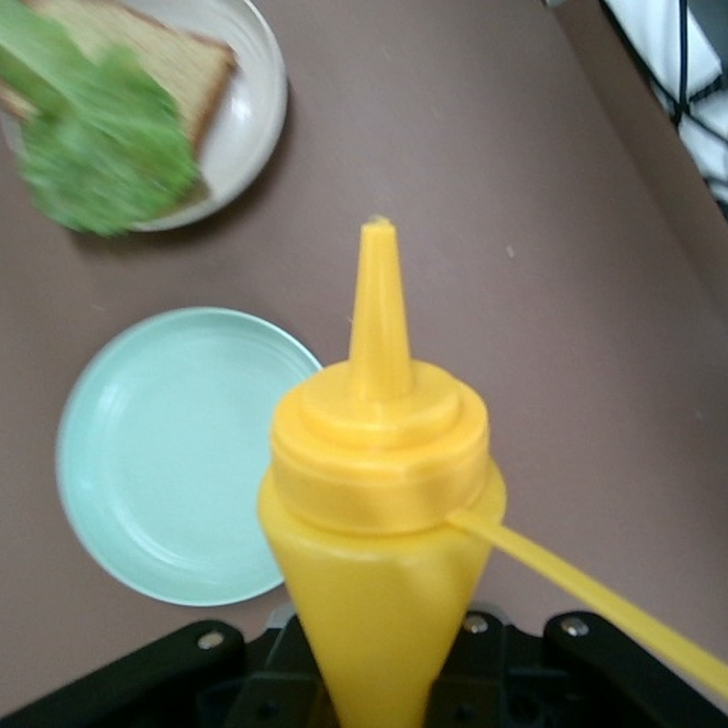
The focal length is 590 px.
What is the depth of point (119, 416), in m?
0.412
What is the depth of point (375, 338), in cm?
9.4
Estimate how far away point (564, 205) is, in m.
0.431
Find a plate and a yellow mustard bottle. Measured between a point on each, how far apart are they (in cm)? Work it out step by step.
Plate: pixel (161, 448), depth ≈ 41.2 cm
Yellow mustard bottle: pixel (381, 440), depth ≈ 9.1 cm
Difference in the image plane ≈ 18.8 cm
Depth difference = 41.2 − 9.1 = 32.1 cm
Total distance = √(difference in the image plane² + depth difference²) = √(18.8² + 32.1²) = 37.2 cm
